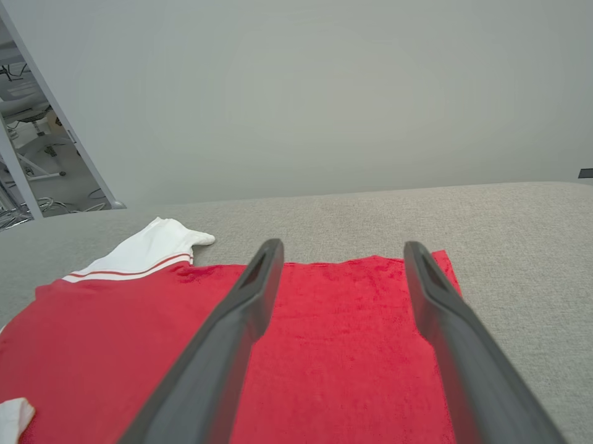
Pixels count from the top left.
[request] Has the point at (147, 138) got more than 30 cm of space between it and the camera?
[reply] yes
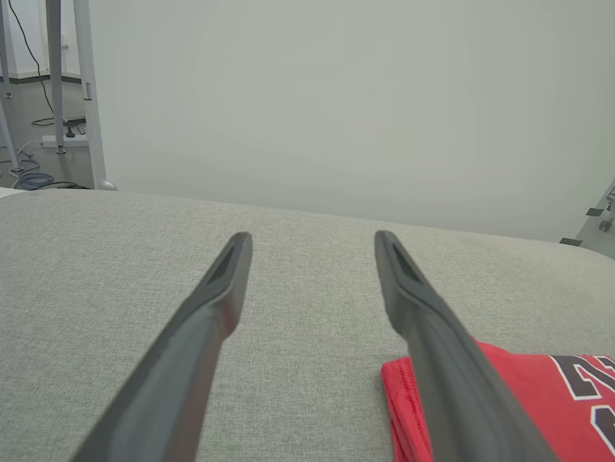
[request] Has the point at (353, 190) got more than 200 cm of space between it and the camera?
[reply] no
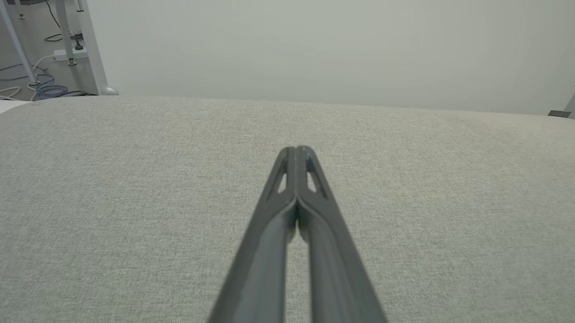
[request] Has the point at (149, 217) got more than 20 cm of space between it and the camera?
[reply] yes
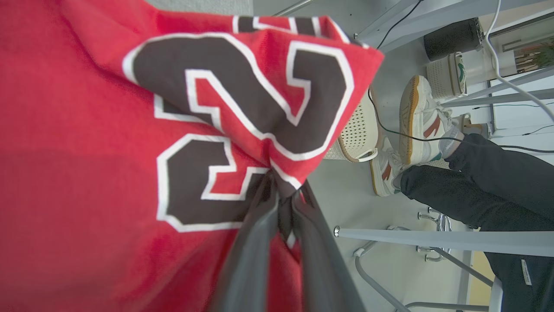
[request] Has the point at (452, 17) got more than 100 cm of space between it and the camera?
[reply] no
